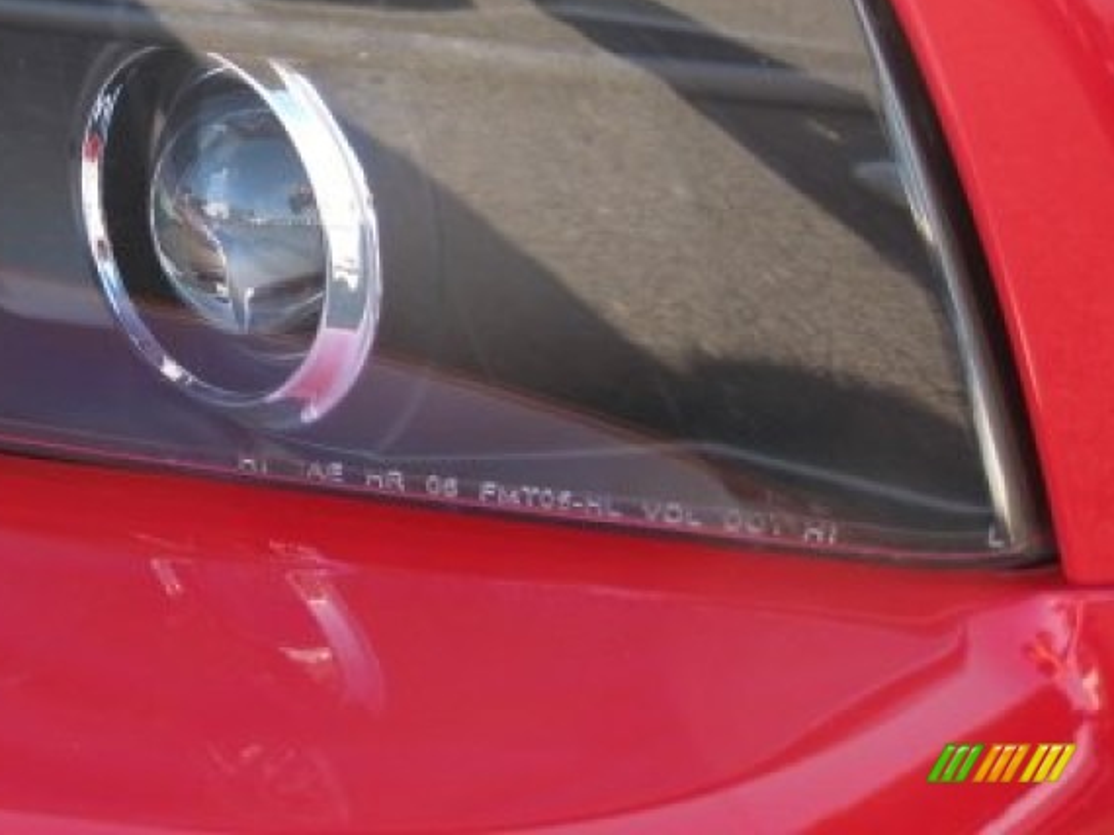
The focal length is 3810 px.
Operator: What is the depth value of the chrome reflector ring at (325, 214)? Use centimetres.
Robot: approx. 86.3 centimetres
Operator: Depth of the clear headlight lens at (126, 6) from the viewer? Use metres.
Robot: approx. 0.871 metres
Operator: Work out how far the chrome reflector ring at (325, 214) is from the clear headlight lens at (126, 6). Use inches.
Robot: approx. 2.6 inches
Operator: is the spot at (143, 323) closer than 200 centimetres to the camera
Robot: yes
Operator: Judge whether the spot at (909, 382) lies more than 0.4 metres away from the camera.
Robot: yes
